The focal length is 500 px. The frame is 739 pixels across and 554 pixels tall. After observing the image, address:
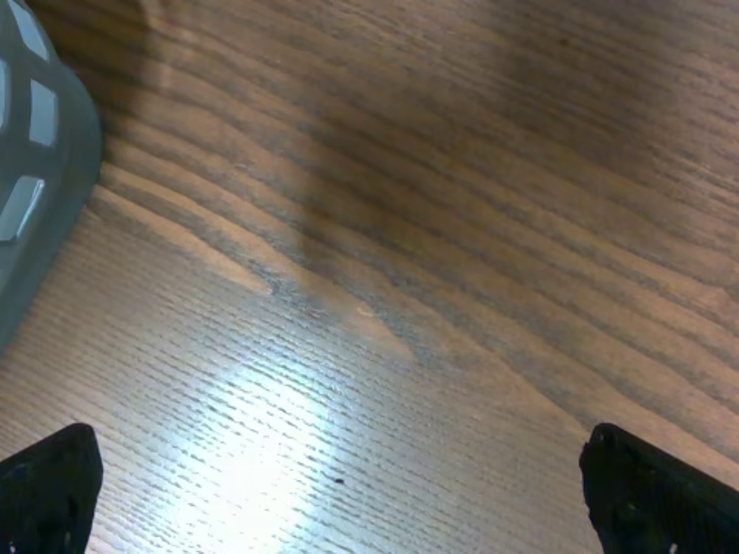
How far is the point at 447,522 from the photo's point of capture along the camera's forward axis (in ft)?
0.641

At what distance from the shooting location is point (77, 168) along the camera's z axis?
0.548 feet

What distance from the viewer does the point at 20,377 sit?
0.196 meters

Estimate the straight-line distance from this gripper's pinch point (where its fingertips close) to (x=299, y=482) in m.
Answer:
0.113

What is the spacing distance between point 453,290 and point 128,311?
12.8 cm

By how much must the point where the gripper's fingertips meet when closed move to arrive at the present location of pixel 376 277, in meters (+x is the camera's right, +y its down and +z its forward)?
(0.009, -0.034, 0.095)

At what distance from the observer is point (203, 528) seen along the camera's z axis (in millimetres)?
198

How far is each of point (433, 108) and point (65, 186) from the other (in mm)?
133

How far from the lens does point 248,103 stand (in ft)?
0.615

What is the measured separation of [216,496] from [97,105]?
162 millimetres

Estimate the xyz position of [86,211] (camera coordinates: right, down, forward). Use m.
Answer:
(-0.112, -0.026, 0.191)

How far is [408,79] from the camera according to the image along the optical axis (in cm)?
18.6

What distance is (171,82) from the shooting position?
0.187 m

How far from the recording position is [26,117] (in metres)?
0.127

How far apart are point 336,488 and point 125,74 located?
7.15 inches

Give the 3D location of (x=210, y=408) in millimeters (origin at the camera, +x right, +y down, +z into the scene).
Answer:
(-64, 52, 195)

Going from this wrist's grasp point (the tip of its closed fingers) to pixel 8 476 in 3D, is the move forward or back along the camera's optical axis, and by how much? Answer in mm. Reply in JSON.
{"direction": "back", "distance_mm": 27}

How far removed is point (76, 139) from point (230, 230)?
2.37 inches

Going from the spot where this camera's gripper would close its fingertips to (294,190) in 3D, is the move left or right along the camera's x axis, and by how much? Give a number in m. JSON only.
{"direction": "left", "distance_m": 0.021}

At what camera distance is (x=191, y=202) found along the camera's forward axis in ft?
0.623

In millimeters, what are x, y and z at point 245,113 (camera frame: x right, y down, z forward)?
(-47, -62, 188)

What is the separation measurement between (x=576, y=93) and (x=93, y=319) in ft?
0.669
